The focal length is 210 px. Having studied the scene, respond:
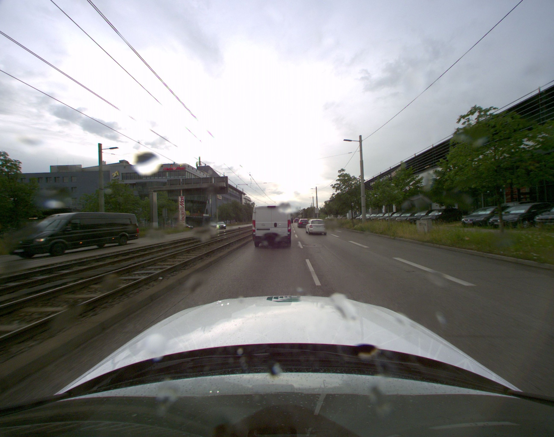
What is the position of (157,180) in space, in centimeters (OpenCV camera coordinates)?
(-4024, -1185, 6764)

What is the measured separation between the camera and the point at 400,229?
1538cm

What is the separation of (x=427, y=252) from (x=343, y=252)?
347 cm

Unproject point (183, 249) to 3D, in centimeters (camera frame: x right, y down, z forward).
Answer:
(-522, 170, 1107)

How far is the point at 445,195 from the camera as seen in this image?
22869mm

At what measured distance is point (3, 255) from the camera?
45.9 ft

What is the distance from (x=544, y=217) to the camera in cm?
1154

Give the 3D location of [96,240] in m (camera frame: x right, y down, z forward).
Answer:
(-12.52, 1.55, 14.05)

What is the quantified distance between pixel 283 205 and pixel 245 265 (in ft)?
13.4

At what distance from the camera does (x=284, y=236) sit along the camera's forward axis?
32.7 ft

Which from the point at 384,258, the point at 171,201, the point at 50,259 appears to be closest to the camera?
the point at 384,258

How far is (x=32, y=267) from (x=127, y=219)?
9.95 m

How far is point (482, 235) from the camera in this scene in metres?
9.22

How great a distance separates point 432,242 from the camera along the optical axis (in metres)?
10.6

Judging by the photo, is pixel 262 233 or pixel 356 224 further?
pixel 356 224

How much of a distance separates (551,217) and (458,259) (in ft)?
30.7

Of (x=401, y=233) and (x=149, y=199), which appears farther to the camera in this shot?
(x=149, y=199)

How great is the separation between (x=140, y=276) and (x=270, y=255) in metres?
4.57

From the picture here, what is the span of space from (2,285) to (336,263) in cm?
963

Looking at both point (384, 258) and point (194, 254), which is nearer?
point (384, 258)

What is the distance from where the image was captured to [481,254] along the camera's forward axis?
308 inches

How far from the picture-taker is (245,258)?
26.4ft

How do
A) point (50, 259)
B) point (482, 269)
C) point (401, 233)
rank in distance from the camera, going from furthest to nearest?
point (401, 233), point (50, 259), point (482, 269)
